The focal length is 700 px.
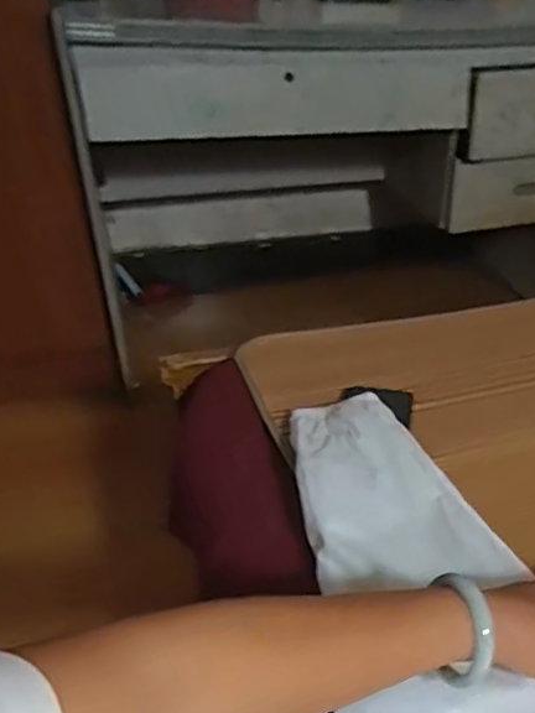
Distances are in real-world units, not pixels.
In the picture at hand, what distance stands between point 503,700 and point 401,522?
0.19m

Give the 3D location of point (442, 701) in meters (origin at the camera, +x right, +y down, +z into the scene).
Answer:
(0.120, 0.237, 0.439)

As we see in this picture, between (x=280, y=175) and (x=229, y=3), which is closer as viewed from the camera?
(x=229, y=3)

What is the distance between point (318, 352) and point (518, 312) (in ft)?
0.98

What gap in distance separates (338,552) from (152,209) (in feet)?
4.95

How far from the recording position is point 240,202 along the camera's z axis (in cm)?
193.7

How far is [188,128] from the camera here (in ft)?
4.54

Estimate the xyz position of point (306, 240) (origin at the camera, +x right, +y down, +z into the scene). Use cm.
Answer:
(12.4, -32.0, 210.3)

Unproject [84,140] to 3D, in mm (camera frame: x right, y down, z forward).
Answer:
(-304, -358, 1336)

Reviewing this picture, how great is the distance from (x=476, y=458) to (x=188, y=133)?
931 millimetres

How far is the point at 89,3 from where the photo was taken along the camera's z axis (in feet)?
4.88

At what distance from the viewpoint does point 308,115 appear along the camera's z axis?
54.94 inches

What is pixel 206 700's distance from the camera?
34.0 cm

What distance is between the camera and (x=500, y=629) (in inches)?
16.68

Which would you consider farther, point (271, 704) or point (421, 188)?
point (421, 188)

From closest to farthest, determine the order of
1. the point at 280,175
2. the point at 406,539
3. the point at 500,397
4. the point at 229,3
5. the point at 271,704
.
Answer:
the point at 271,704
the point at 406,539
the point at 500,397
the point at 229,3
the point at 280,175

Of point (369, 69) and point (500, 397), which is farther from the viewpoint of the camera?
point (369, 69)

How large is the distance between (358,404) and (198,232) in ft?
4.46

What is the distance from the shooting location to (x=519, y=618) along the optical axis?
428mm

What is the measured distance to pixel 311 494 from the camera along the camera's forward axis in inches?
24.31

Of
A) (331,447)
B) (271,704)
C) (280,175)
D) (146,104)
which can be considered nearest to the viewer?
(271,704)

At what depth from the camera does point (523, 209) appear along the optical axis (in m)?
1.60

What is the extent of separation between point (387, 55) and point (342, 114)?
128mm
